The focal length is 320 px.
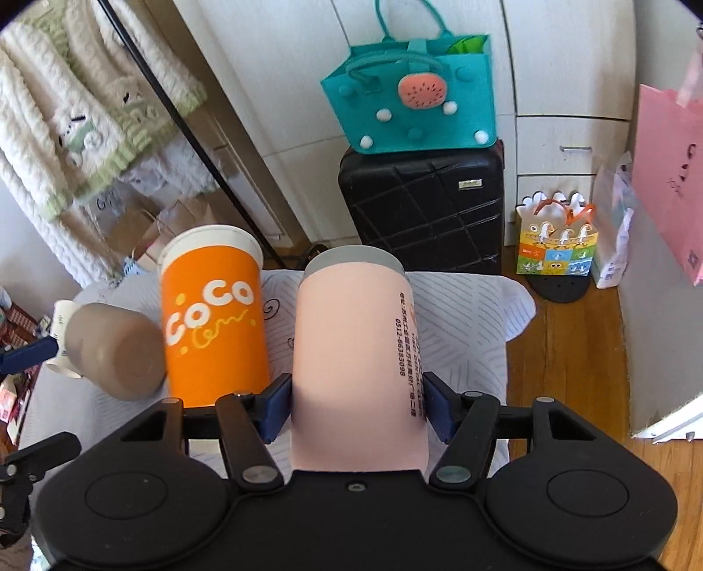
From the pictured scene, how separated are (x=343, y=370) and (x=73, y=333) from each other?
27.2 centimetres

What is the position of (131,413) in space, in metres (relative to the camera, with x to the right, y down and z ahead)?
(-0.201, 0.097, 0.235)

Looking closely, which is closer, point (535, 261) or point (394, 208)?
point (394, 208)

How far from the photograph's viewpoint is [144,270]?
92.4 cm

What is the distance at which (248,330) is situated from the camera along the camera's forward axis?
0.597 ft

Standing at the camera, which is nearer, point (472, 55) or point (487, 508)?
point (487, 508)

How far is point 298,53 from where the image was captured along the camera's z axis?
576 millimetres

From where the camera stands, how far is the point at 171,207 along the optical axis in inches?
38.66

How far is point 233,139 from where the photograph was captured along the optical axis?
0.956 metres

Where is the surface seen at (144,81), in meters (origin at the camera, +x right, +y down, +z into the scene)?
(-0.525, -0.566, 0.546)

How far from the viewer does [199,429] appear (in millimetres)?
86

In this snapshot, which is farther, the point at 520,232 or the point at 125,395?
the point at 520,232

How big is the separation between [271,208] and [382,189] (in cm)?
63.9

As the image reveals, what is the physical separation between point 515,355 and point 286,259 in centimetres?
93.1

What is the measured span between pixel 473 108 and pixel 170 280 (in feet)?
1.777

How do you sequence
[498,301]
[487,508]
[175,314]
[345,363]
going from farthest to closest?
[498,301]
[175,314]
[345,363]
[487,508]

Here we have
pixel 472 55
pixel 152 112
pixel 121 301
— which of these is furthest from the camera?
pixel 152 112

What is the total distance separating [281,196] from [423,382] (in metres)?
1.185

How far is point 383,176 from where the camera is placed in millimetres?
617

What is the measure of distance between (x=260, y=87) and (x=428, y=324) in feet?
2.525

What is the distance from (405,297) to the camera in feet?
0.462

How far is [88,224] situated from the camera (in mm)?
738

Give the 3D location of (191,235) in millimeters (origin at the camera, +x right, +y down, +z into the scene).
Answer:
(-112, -49, 204)
